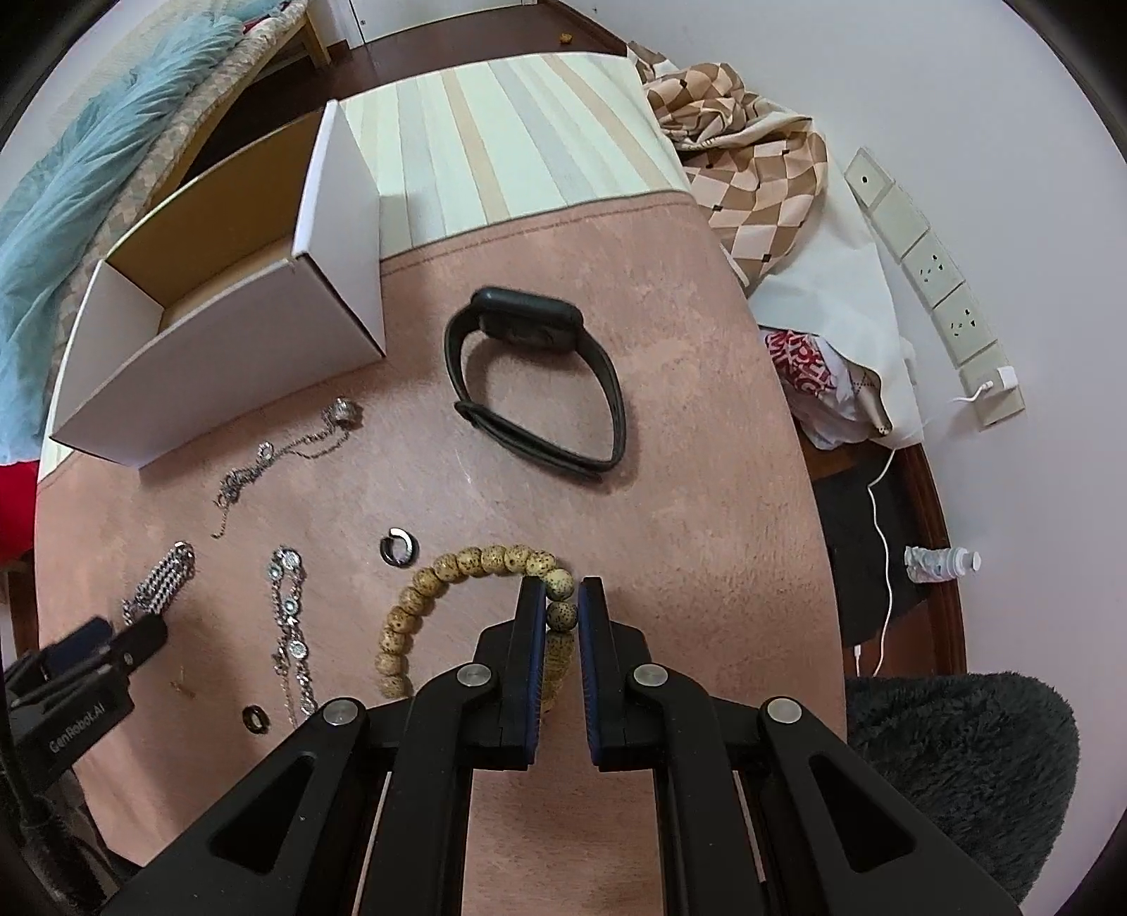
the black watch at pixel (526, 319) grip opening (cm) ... 6.7
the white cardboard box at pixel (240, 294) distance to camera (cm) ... 9.9
